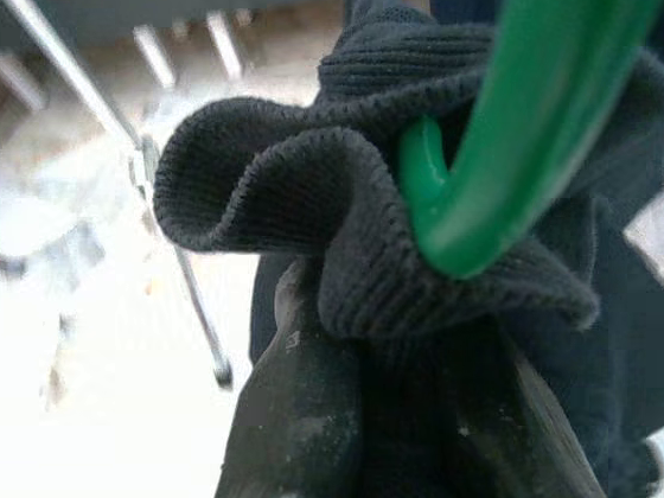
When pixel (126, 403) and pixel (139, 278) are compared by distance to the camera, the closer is pixel (126, 403).
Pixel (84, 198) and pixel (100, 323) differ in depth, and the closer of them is pixel (100, 323).
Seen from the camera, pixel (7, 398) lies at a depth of 0.845m.
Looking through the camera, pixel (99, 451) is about 0.759m away.
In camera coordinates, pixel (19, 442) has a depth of 0.797m.
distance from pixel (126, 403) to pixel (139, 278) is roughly 0.241m
